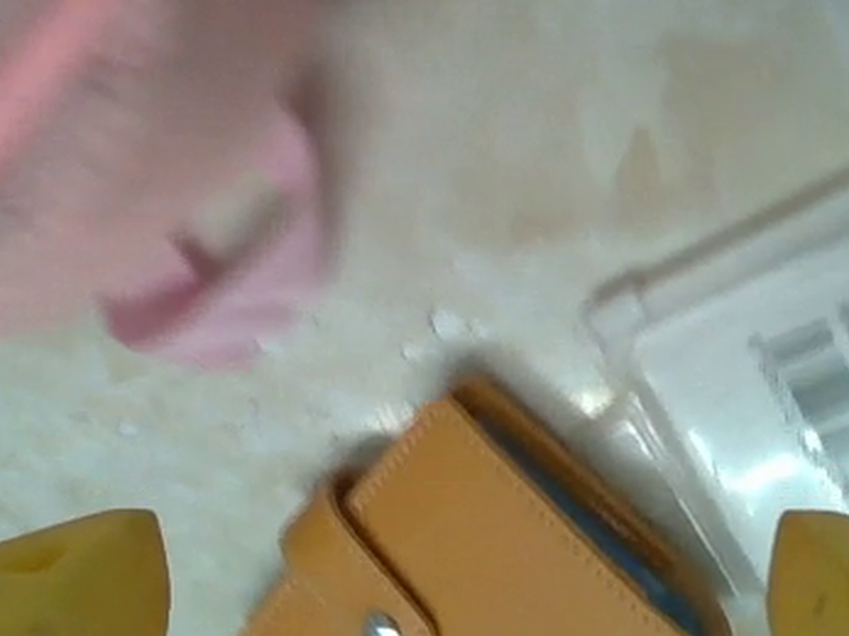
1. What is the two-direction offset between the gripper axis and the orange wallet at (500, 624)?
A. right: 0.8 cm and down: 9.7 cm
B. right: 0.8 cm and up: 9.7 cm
A
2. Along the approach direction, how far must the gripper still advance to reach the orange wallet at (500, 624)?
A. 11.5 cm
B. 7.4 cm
B
